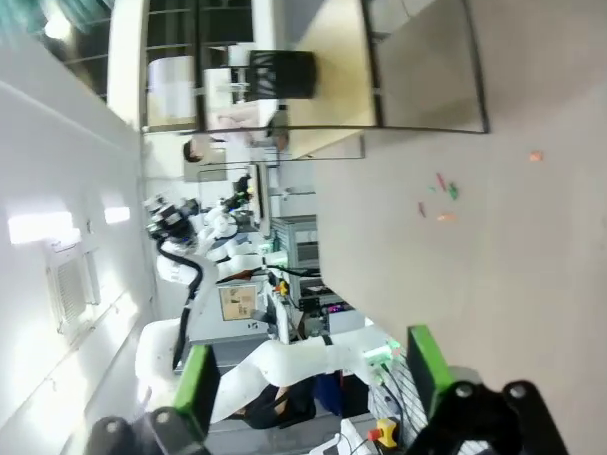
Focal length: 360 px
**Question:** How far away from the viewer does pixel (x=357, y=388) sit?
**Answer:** ~2314 mm

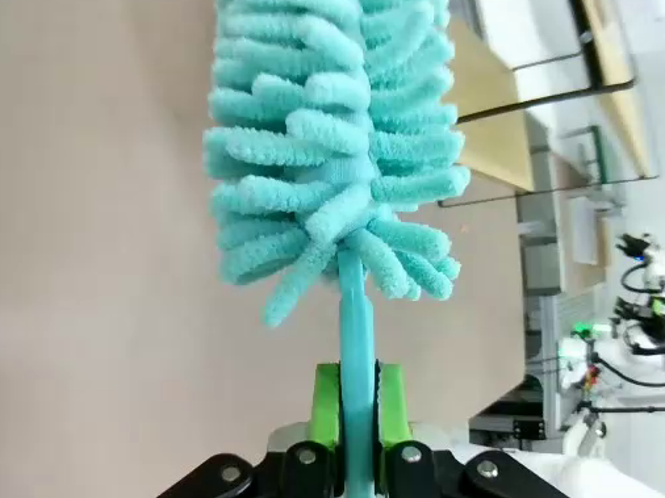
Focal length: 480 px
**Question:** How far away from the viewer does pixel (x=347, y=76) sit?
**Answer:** ~119 mm

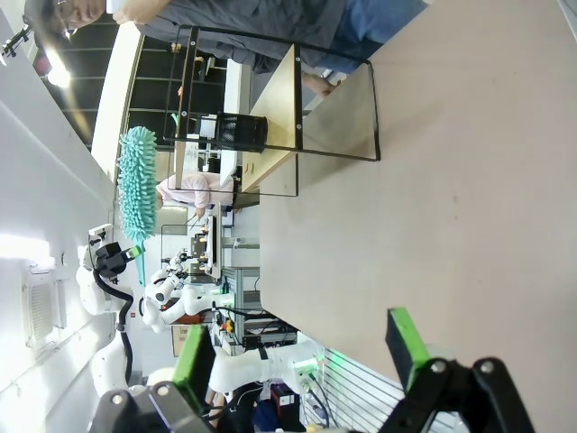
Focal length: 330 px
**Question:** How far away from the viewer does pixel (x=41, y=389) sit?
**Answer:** ~2063 mm

